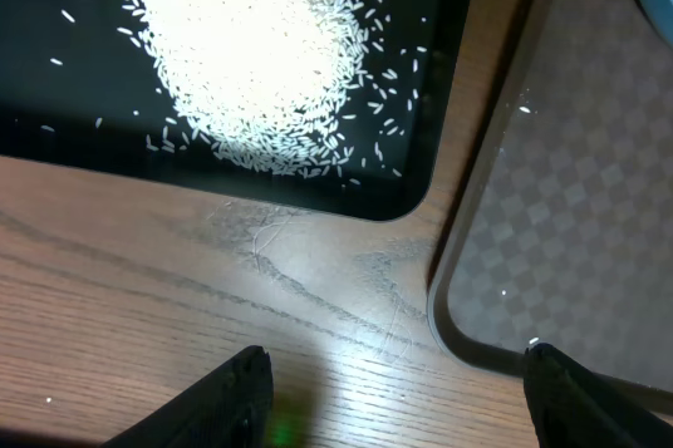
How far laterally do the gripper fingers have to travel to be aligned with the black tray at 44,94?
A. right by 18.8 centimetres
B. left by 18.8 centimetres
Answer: B. left by 18.8 centimetres
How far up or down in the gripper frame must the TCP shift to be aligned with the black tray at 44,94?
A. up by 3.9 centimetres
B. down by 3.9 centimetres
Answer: A. up by 3.9 centimetres
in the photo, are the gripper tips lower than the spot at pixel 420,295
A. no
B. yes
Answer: B. yes
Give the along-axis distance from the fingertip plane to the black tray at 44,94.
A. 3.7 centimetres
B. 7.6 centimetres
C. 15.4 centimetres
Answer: C. 15.4 centimetres
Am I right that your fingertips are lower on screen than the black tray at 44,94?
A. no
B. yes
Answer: B. yes
